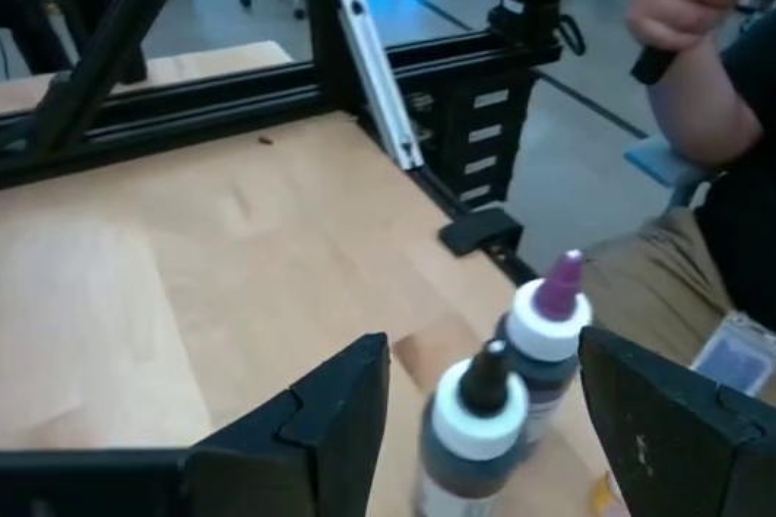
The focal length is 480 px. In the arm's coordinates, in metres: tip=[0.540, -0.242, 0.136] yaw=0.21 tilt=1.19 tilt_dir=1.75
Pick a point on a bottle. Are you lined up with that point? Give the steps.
Bottle: pixel (471, 443)
Where the gripper would land, going straight down: (466, 415)
Offset right in the picture ≈ 0.001 m
Offset up in the picture ≈ -0.005 m
Picture right, in the arm's axes = (cos(yaw), sin(yaw)) = (cos(0.21), sin(0.21)) = (0.978, 0.208)
Picture up, in the arm's axes = (-sin(yaw), cos(yaw)) = (-0.208, 0.978)
Move = offset right × picture right + offset up × picture up = 0.001 × (0.978, 0.208) + (-0.005) × (-0.208, 0.978) = (0.002, -0.005) m
Target = tip + move = (0.540, -0.242) + (0.002, -0.005) = (0.542, -0.247) m
Distance to move = √(0.002² + (-0.005)²) = 0.005 m
Lined up (within 0.02 m)? 0.005 < 0.02, so yes
